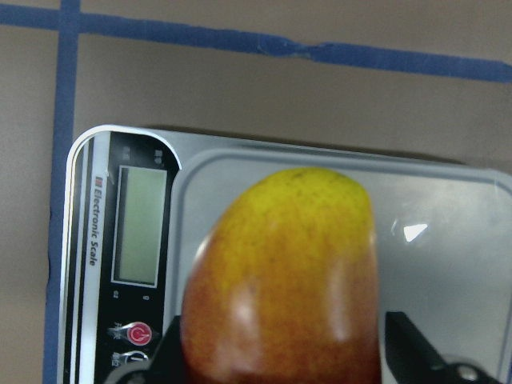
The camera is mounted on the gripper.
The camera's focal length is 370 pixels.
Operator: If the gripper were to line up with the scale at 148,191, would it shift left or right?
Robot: left
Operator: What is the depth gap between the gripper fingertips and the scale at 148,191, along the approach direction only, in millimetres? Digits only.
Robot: 10
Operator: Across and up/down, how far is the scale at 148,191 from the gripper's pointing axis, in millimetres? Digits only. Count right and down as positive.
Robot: [-61, -57]
